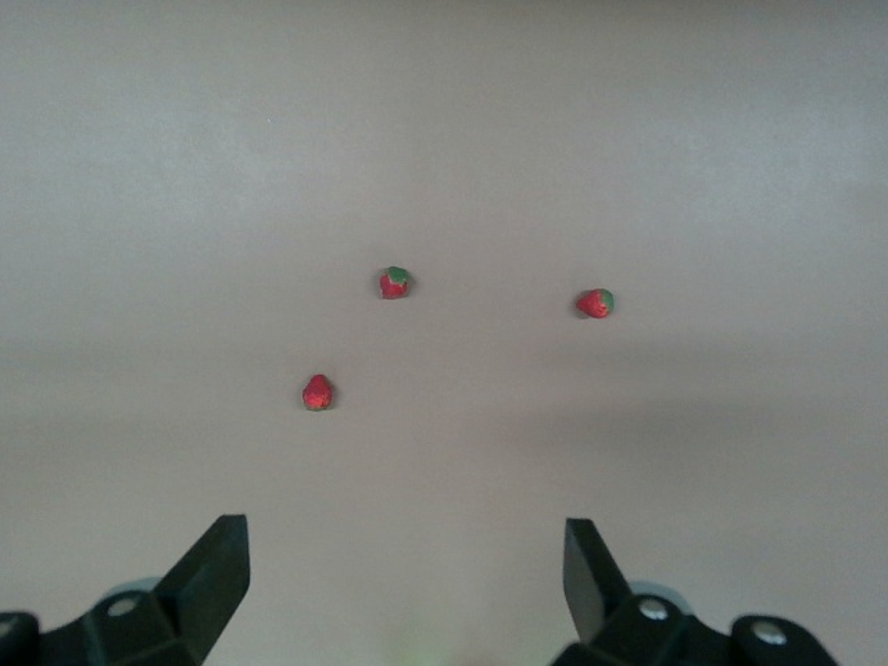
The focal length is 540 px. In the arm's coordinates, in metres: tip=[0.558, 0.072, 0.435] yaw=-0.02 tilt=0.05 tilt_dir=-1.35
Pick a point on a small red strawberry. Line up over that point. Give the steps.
Small red strawberry: at (319, 391)
Spot straight below the gripper: (428, 322)
Offset right in the picture ≈ -0.120 m
Offset up in the picture ≈ -0.071 m
Picture right, in the arm's axes = (cos(yaw), sin(yaw)) = (cos(-0.02), sin(-0.02)) = (1.000, -0.020)
Picture up, in the arm's axes = (-sin(yaw), cos(yaw)) = (0.020, 1.000)
Move = offset right × picture right + offset up × picture up = -0.120 × (1.000, -0.020) + (-0.071) × (0.020, 1.000) = (-0.121, -0.069) m
Goal = tip + move = (0.558, 0.072) + (-0.121, -0.069) = (0.437, 0.003) m
Distance to move = √((-0.121)² + (-0.069)²) = 0.139 m
Lined up before moving (within 0.02 m)? 0.139 ≥ 0.02, so no
